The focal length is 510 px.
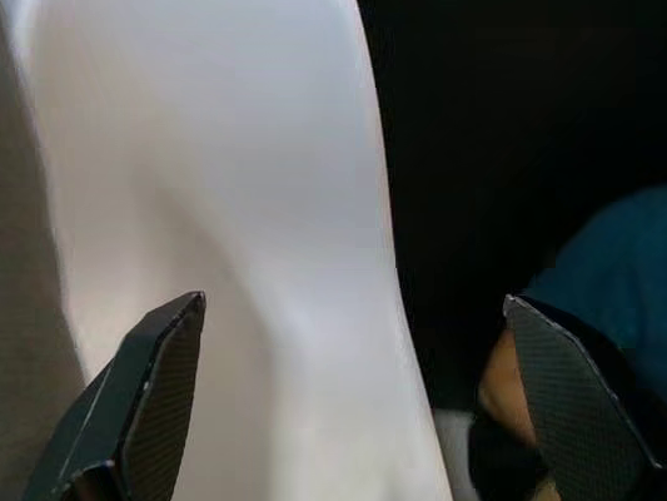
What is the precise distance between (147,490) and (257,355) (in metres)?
0.442

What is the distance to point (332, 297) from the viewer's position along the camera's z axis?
20.41 inches

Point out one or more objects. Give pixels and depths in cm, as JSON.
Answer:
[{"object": "chair", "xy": [227, 197], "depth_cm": 47.3}]

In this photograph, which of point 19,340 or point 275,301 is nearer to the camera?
point 19,340

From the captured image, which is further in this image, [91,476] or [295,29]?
[295,29]

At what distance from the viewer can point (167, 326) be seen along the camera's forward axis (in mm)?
88

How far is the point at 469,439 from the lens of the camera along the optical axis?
64.8 centimetres

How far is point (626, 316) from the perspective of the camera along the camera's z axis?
0.440 m

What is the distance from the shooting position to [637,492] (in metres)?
0.072

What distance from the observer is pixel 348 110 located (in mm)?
422

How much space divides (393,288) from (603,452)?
44.1 centimetres

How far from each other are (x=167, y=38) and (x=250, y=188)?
0.477 feet

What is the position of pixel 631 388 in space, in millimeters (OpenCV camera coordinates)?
(46, 21, 80)

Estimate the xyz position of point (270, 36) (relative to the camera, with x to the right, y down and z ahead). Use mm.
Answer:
(-49, -168, 391)

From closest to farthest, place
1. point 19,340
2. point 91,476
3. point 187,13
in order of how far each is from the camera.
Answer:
1. point 91,476
2. point 19,340
3. point 187,13

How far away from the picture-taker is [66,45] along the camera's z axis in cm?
37.7

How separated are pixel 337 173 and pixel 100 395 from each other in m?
0.394

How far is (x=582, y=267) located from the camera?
471 millimetres
